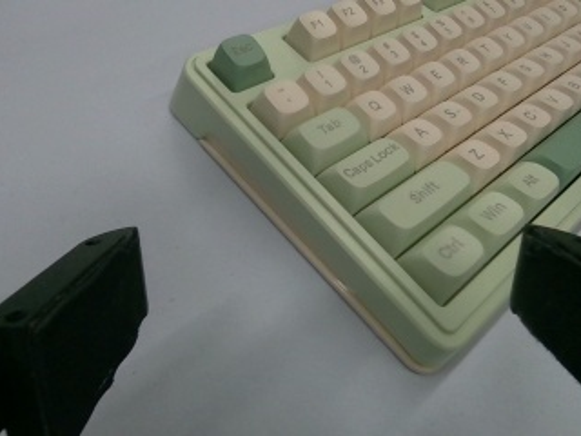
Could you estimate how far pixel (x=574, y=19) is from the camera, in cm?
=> 21.2 centimetres
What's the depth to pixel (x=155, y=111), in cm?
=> 18.0 centimetres
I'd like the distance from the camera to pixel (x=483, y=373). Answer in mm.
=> 123 millimetres
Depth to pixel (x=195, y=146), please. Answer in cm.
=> 17.0 centimetres
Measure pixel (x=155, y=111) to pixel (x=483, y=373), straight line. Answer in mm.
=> 166 millimetres
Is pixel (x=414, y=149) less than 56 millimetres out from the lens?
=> no
